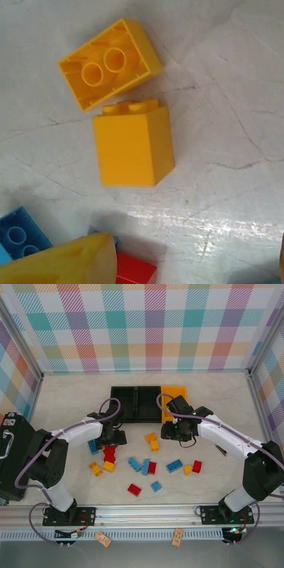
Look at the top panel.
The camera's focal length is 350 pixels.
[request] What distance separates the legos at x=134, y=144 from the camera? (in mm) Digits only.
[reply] 181
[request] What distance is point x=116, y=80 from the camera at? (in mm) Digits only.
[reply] 192
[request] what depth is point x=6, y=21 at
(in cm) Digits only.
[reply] 23.4
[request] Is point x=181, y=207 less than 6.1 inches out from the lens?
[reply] no
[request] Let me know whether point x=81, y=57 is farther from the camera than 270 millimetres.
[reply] no
